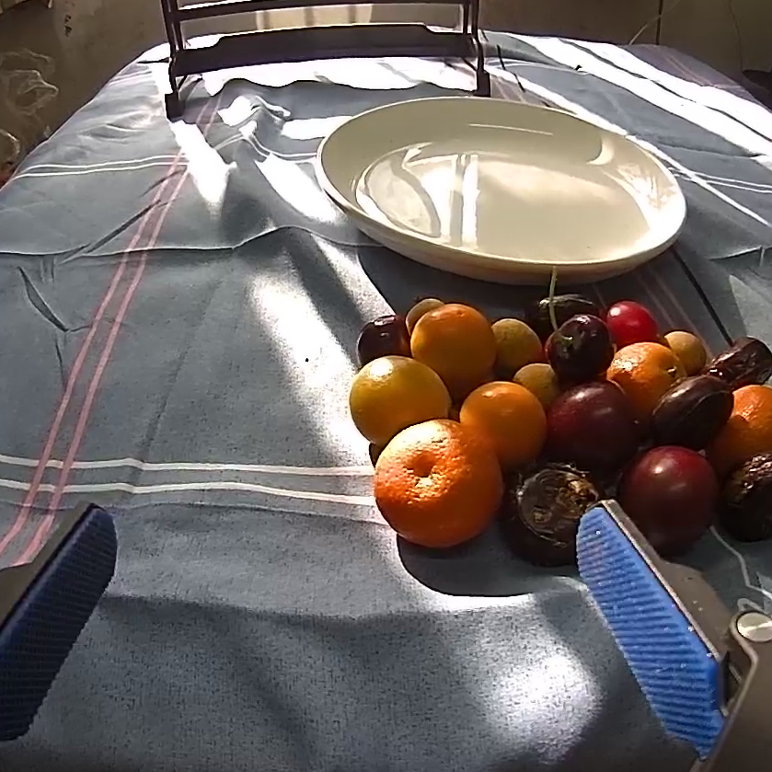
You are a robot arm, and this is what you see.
What is the Euclidean distance between the cloth at (x=297, y=729) and the orange at (x=435, y=479)? Use a full sentence.
The orange at (x=435, y=479) lies at a distance from the cloth at (x=297, y=729) of about 3.7 in.
What's the actual width across the orange at (x=435, y=479)? Use a full sentence.
The breadth of the orange at (x=435, y=479) is about 1.7 in.
Report the depth value at the white plate. Use a full sentence.
From the lens, the white plate is about 15.5 in away.
So which is further, the cloth at (x=297, y=729) or the orange at (x=435, y=479)? Use a full sentence.
For the cloth at (x=297, y=729) versus the orange at (x=435, y=479), the deeper object is the orange.
